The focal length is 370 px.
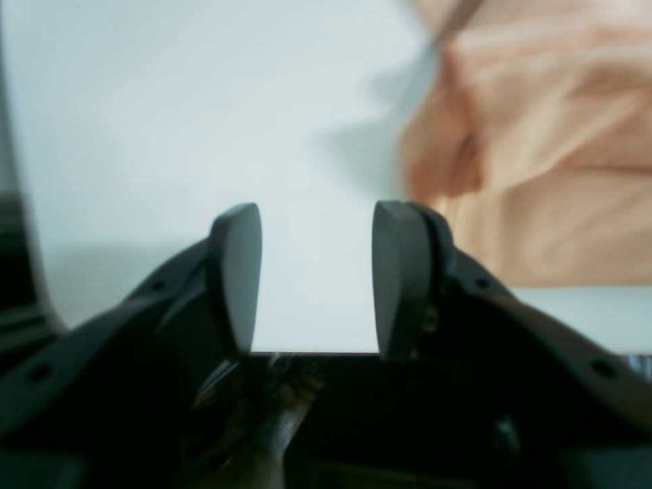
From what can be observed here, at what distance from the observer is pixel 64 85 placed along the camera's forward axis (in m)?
0.229

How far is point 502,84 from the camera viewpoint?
0.624ft

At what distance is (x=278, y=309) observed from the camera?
232mm

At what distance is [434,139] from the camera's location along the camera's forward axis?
20.3cm

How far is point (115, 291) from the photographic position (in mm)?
239

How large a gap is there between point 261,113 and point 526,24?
151 millimetres

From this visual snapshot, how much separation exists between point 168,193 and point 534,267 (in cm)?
21.8

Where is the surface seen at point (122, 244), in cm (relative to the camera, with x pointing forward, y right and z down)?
(23.5, -13.0, 0.0)

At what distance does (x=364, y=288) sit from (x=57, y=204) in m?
0.200

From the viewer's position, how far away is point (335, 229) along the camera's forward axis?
223 millimetres

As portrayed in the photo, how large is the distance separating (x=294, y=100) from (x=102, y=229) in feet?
0.476

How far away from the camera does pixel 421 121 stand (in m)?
0.206

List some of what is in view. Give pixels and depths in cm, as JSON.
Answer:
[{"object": "peach T-shirt", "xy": [598, 149], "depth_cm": 18.7}]

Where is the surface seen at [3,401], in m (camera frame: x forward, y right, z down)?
(0.052, -0.046, 0.023)

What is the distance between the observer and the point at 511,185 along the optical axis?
20.0 cm
